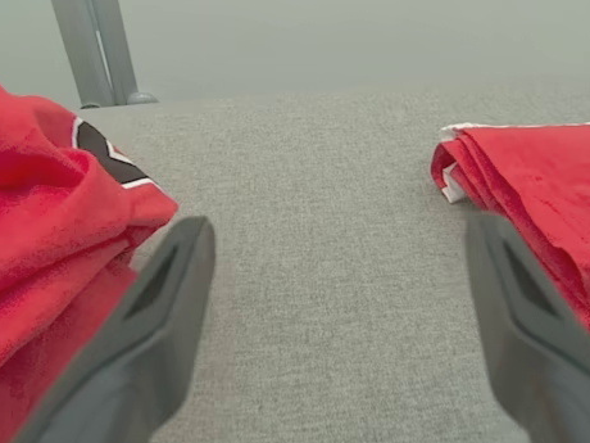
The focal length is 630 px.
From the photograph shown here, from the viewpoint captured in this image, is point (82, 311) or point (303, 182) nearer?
point (82, 311)

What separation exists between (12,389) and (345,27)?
590 millimetres

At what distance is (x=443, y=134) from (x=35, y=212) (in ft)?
0.856

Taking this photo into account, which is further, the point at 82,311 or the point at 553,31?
the point at 553,31

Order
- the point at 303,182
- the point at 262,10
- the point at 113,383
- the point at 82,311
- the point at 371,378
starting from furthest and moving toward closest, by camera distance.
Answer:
the point at 262,10 > the point at 303,182 > the point at 371,378 > the point at 82,311 > the point at 113,383

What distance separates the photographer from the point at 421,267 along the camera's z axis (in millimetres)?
286

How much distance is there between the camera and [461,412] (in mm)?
227

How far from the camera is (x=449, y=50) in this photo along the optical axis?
71.1cm

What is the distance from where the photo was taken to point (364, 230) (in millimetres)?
309

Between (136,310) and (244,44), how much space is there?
0.650 metres

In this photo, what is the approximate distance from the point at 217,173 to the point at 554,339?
289 millimetres

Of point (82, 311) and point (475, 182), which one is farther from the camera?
point (475, 182)

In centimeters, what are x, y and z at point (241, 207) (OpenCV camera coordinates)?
(-2.8, -0.8, 32.8)

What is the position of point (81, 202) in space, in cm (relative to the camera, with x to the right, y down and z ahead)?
(-6.4, -0.6, 18.9)

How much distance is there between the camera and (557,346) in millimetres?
80

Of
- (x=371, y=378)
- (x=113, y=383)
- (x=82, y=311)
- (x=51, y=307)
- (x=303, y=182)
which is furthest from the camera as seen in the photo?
(x=303, y=182)

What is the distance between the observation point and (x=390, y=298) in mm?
271

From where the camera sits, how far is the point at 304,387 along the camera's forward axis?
0.239 metres

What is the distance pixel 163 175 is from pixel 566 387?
304 mm

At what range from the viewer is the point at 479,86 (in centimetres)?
43.4

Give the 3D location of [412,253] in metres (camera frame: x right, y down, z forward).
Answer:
(0.055, 0.015, 0.294)

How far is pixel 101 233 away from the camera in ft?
0.634

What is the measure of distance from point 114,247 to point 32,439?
0.452ft
